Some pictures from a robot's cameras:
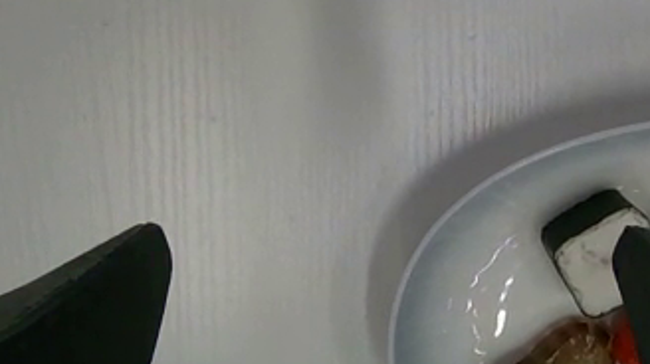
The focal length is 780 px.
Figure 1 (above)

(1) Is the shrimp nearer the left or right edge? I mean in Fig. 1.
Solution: Right.
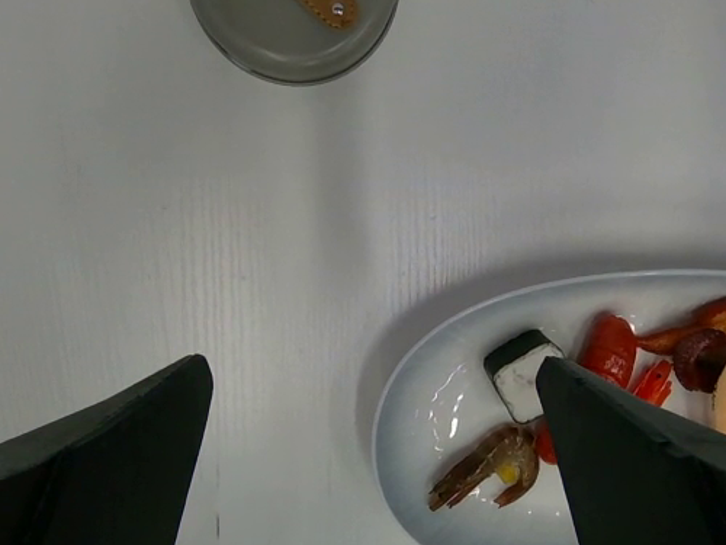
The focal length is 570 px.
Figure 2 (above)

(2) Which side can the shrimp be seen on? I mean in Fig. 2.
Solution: Right.
